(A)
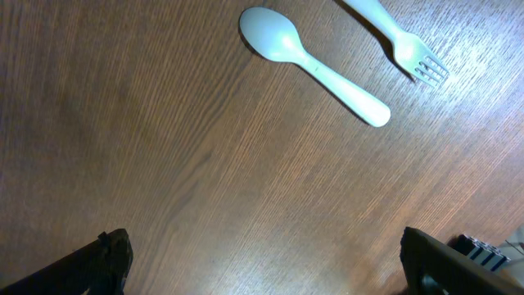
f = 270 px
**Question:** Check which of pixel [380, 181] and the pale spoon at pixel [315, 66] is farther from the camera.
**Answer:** Pixel [380, 181] is further away.

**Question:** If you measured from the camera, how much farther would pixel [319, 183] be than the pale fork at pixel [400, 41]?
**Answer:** 6.0cm farther.

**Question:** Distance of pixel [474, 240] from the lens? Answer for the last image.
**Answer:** The depth is 32.1cm.

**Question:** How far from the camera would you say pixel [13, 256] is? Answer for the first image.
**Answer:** The camera is 29.0cm from pixel [13, 256].

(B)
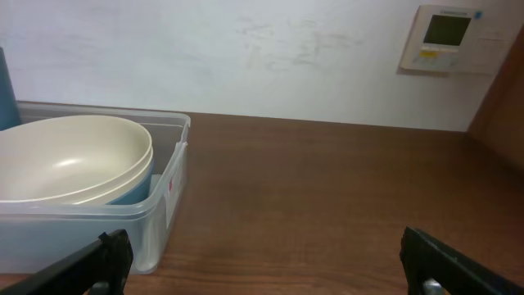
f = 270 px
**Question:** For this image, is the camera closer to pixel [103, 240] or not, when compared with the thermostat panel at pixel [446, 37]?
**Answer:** Yep

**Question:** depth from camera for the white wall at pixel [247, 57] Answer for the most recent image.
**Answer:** Roughly 57.0cm.

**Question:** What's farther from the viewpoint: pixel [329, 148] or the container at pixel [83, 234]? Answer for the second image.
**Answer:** Pixel [329, 148] sits farther back.

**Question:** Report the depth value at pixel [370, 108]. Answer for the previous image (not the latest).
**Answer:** I'd estimate 24.1cm.

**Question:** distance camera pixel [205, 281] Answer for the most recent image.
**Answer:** That's 26.3cm.

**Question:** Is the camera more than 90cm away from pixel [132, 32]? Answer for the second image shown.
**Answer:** Nope

